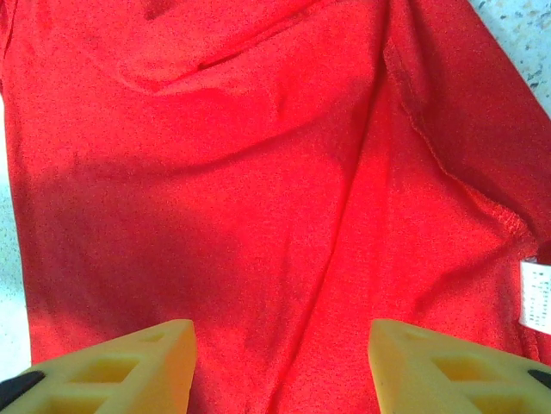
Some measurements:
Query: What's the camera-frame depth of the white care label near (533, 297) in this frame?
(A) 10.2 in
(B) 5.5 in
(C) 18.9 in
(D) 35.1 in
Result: B
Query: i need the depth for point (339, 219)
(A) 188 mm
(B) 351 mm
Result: A
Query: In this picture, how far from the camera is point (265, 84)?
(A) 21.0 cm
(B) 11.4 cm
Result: A
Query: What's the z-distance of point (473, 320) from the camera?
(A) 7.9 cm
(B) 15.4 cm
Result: B
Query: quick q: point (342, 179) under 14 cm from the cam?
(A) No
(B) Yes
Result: A
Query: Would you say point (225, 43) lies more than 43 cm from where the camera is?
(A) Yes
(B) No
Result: B
